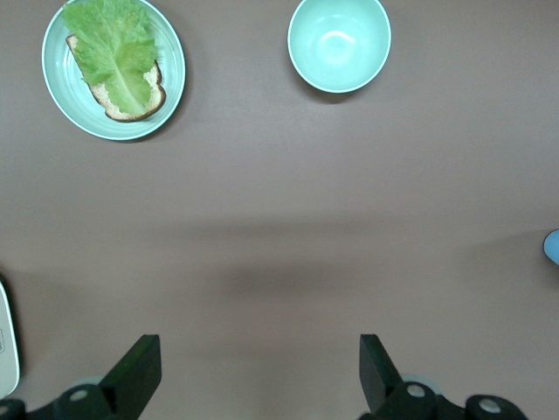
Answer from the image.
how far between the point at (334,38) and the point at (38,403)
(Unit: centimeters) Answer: Around 78.3 cm.
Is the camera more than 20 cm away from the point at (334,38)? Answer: yes
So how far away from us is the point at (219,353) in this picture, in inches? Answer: About 22.9 in.
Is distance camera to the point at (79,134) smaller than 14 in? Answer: no
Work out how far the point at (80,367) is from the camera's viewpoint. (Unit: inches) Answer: 23.1 in, roughly.
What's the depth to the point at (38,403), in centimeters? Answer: About 59.8 cm from the camera.
